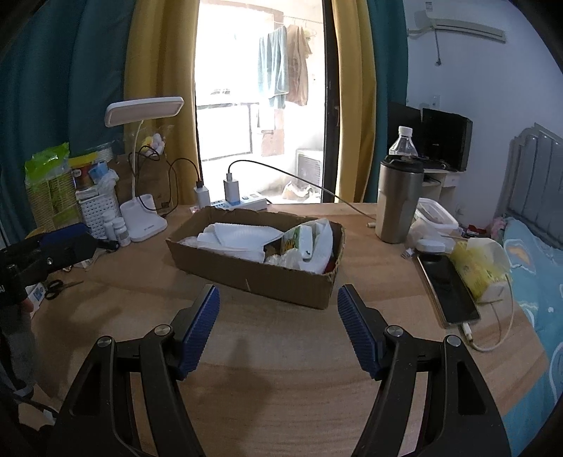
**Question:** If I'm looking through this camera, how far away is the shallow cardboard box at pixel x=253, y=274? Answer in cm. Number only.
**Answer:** 26.9

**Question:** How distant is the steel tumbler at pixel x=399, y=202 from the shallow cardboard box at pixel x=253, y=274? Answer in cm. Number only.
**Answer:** 28.3

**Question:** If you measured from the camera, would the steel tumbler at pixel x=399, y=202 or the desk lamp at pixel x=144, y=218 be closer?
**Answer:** steel tumbler

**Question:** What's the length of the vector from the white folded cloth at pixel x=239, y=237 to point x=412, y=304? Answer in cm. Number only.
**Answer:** 27.7

